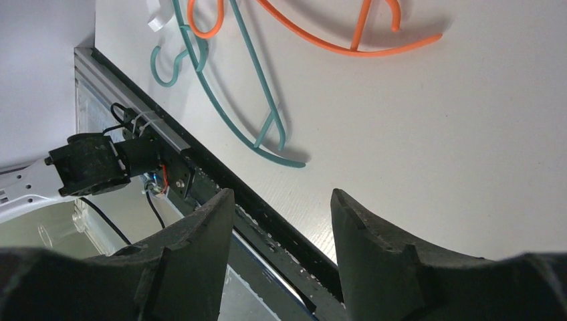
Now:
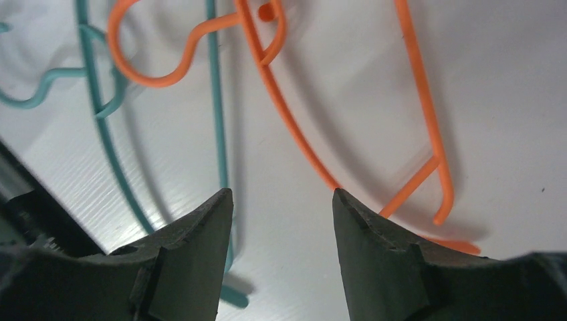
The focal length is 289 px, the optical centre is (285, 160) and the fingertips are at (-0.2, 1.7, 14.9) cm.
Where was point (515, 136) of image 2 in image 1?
out of view
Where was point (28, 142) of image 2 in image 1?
[180, 109]
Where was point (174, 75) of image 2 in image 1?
[218, 24]
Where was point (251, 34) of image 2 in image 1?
out of view
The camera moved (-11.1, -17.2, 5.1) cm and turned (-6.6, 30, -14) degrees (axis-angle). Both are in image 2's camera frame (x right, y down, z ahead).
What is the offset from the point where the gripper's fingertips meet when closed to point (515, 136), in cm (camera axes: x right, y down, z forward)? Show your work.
Match in image 1: out of view, so can't triangulate
Depth ≈ 17.8 cm
Right of the camera ≈ 14.4 cm
Down from the camera ≈ -1.5 cm
From the fingertips = (right, down, depth) − fingertips = (14.4, -1.5, 17.8) − (-0.2, 1.7, 14.9) = (14.6, -3.2, 2.9) cm
Between the fingers? no
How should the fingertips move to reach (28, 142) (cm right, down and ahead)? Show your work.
Match in image 1: (180, 109)
Lens distortion: small
With the camera's turn undone = (180, 109) rotated by (6.6, -30, 14) degrees = (-35, -19)
Shift in y = -19 − 142 = -161 px
Pixels from centre = -19 − 160 = -179 px
Depth = (focal length × move down − pixels from centre × move ahead) / shift = (289 × (-17.2) − (-179) × 5.1) / (-161) = (-4970.8 − (-912.9)) / (-161) = -4057.9 / (-161) = 25.2 cm
Right of the camera ≈ -22.8 cm
Down from the camera ≈ -1.6 cm
From the fingertips = (right, down, depth) − fingertips = (-22.8, -1.6, 25.2) − (-0.2, 1.7, 14.9) = (-22.6, -3.3, 10.3) cm
Between the fingers? no
